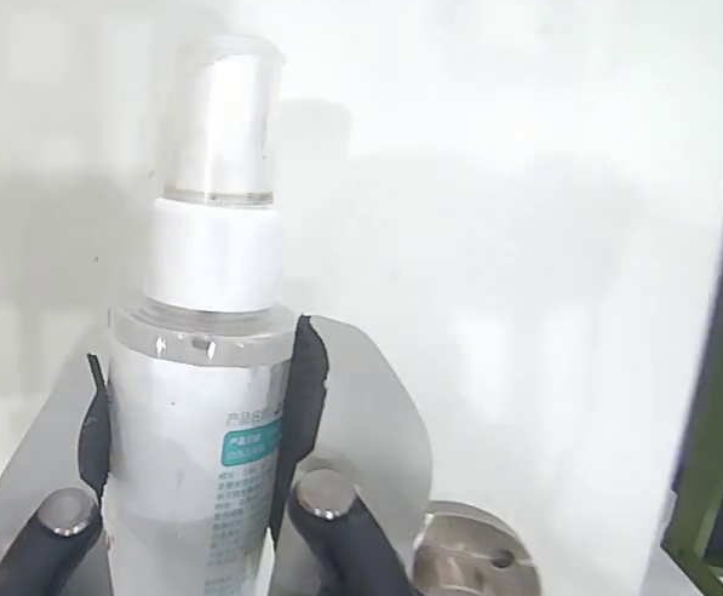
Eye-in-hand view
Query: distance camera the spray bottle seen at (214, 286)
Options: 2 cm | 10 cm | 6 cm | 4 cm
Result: 10 cm
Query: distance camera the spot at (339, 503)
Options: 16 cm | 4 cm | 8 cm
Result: 8 cm
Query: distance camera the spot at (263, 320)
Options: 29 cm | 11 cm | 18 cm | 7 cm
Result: 11 cm
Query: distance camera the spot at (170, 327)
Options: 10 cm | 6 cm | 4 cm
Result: 10 cm
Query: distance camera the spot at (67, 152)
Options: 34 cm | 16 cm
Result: 16 cm
